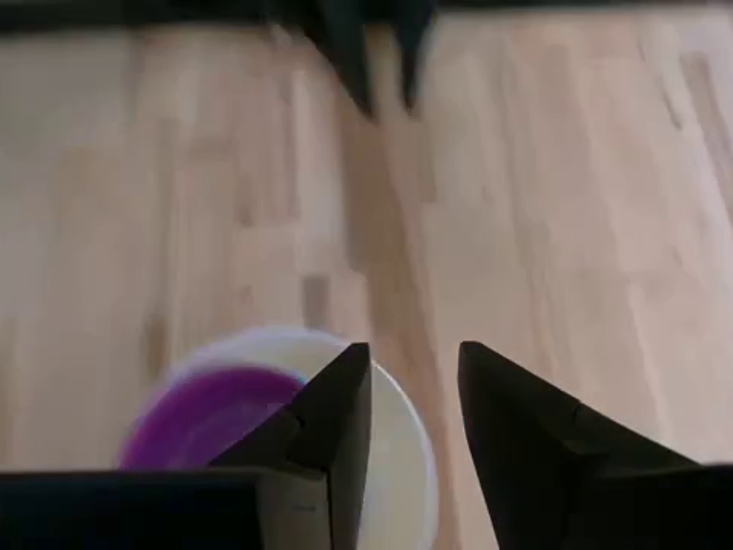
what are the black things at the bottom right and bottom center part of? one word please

gripper

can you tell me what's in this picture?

a blurry view from a gripper with dark jaws over a light wooden surface, with a round white dish and something purple and rounded in it at the lower left.

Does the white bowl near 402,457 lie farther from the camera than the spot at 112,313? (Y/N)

N

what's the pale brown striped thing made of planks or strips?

it's a wooden surface, like a tabletop.

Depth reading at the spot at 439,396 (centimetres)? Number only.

31.3

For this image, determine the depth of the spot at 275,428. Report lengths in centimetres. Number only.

6.7

